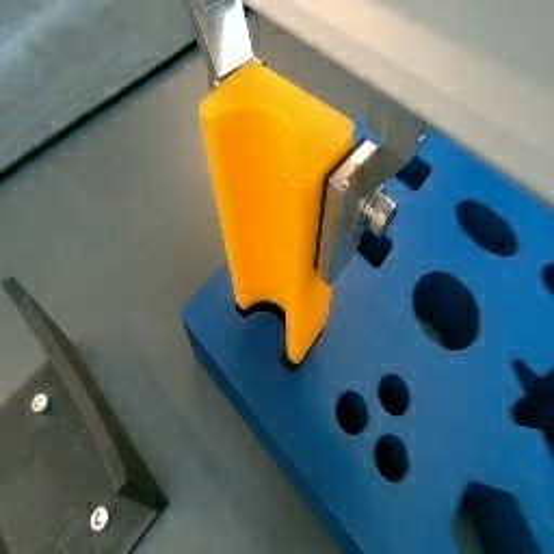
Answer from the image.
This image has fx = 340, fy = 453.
Find the distance between pixel (544, 433) and the camera. Reply in plain English.
It's roughly 0.203 m from the lens.

Which is nearer to us in this shot, pixel (98, 366) or pixel (96, 148)? Reply in plain English.
Pixel (98, 366) is the nearer one.

how far is pixel (544, 433) from pixel (381, 20) in real life
Reply in plain English.
Estimated: 0.225 m.

